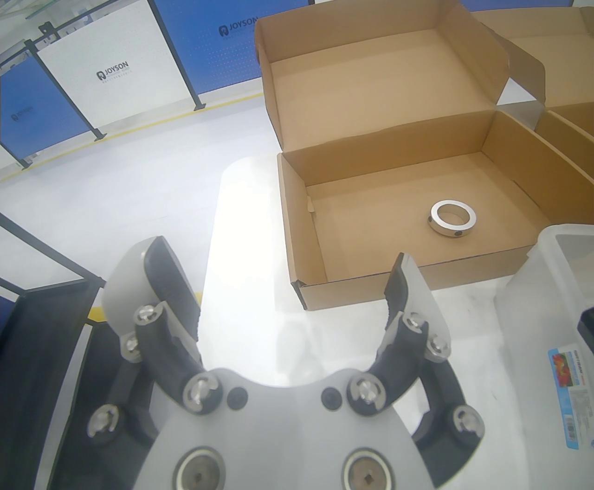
the spot at x=312, y=87 distance from viewpoint ... 350 millimetres
camera range to the spot at x=390, y=53 ... 345 millimetres
the spot at x=155, y=69 observed depth ... 2316 millimetres
